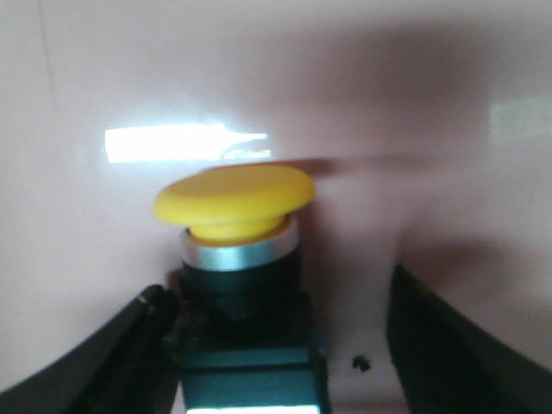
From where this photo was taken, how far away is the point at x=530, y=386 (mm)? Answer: Depth: 65 mm.
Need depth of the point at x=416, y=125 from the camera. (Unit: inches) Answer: 4.6 in.
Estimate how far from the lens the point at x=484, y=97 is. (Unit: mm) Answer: The point at x=484, y=97 sits about 113 mm away.
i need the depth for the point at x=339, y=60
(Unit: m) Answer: That's 0.114 m.
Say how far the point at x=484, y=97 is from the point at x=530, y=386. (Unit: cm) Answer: It's about 7.5 cm.
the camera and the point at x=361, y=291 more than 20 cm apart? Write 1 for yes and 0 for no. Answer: 0
